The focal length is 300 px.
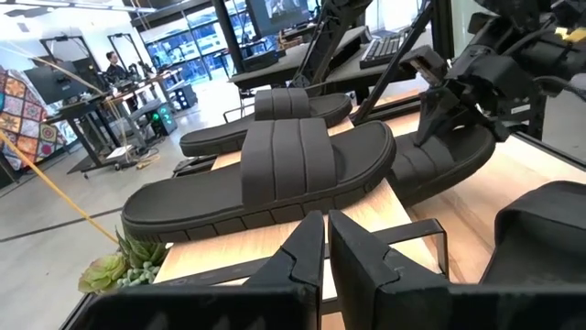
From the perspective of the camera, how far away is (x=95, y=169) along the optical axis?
4.122 meters

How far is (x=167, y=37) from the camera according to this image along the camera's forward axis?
4.649 meters

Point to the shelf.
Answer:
[274, 247]

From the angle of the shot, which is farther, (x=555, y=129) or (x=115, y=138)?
(x=115, y=138)

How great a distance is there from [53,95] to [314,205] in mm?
4505

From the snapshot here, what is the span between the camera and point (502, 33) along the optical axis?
0.382 metres

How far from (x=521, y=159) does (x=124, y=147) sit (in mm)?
4407

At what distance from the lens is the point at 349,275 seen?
0.262ft

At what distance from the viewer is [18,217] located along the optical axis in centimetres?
343.7

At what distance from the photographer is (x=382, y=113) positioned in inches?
29.50

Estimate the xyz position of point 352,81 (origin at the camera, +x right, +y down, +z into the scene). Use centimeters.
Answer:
(19.5, -29.3, 100.1)

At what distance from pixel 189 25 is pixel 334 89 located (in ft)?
14.565

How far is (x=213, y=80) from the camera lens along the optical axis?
499.9cm

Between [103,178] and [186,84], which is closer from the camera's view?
[103,178]

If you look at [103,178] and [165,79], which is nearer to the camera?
[103,178]

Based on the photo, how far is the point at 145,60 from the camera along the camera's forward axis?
4695 millimetres

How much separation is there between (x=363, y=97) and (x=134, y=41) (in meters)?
4.840

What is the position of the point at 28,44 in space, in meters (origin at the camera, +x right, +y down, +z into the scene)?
(-3.680, -1.704, 4.057)
